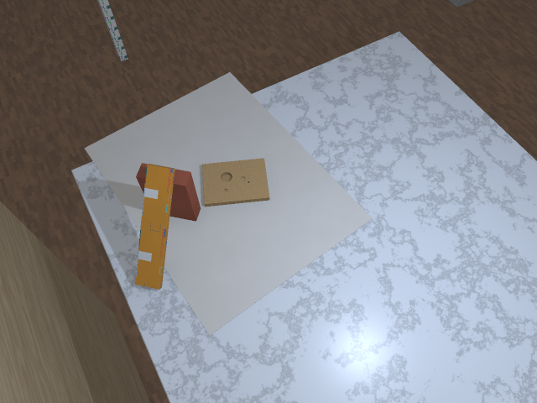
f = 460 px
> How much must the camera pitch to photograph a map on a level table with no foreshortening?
About 30°.
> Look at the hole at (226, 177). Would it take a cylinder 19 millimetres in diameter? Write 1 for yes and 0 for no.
1
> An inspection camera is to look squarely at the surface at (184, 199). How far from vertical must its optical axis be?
About 90°.
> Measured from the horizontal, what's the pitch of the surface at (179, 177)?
About 0°.
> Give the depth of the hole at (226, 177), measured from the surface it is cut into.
About 10 millimetres.
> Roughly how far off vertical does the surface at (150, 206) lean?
About 48°.
